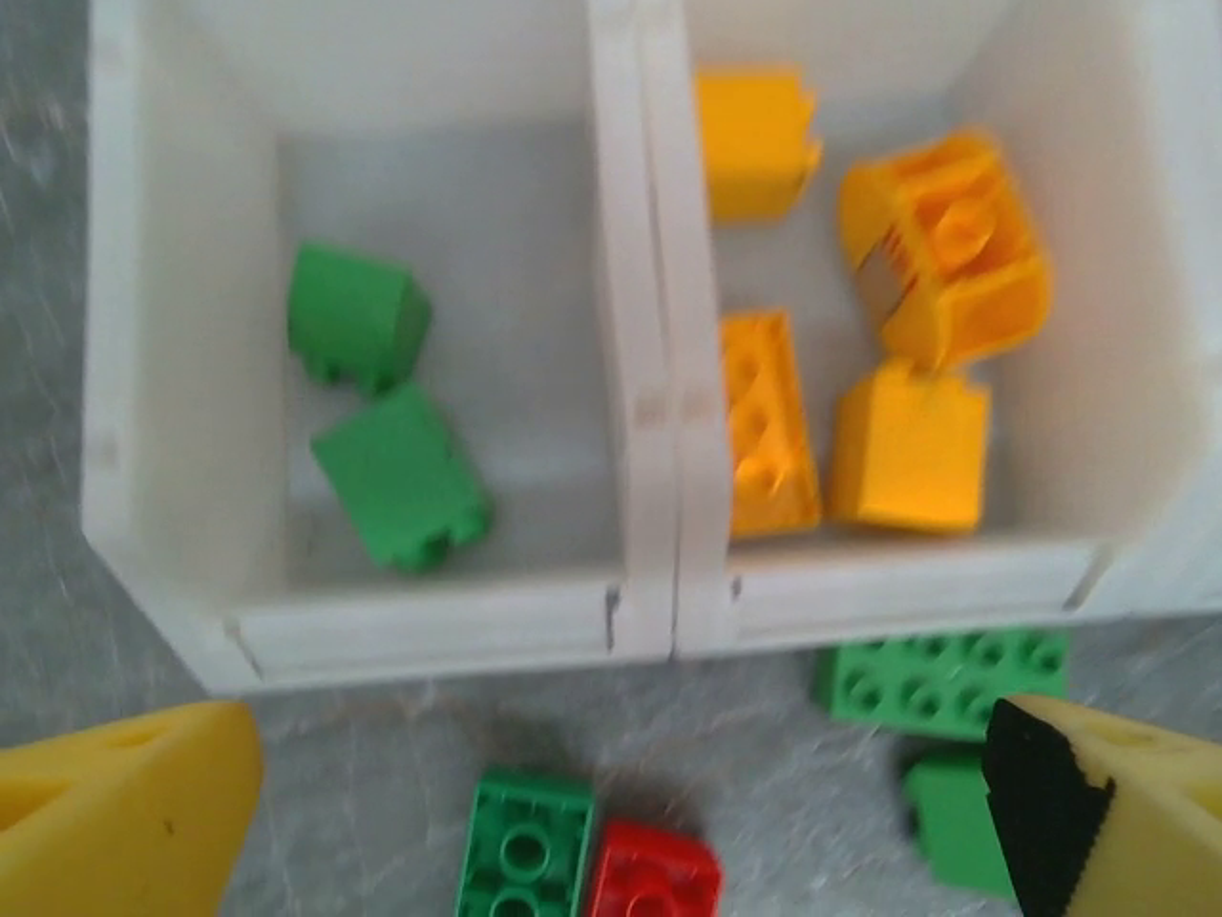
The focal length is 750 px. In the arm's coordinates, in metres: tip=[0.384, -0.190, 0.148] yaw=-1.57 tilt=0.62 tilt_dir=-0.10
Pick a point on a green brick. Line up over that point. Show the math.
Green brick: at (522, 851)
Spot straight below the gripper: (589, 660)
Gap right in the image ≈ -0.018 m
Gap up in the image ≈ -0.051 m
Image right, in the arm's axes = (cos(yaw), sin(yaw)) = (cos(-1.57), sin(-1.57)) = (0.001, -1.000)
Image up, in the arm's axes = (-sin(yaw), cos(yaw)) = (1.000, 0.001)
Move = gap right × image right + gap up × image up = -0.018 × (0.001, -1.000) + (-0.051) × (1.000, 0.001) = (-0.051, 0.018) m
Goal = tip + move = (0.384, -0.190) + (-0.051, 0.018) = (0.333, -0.172) m
Distance to move = √((-0.051)² + 0.018²) = 0.054 m
Already lined up (within 0.02 m)? 0.054 ≥ 0.02, so no
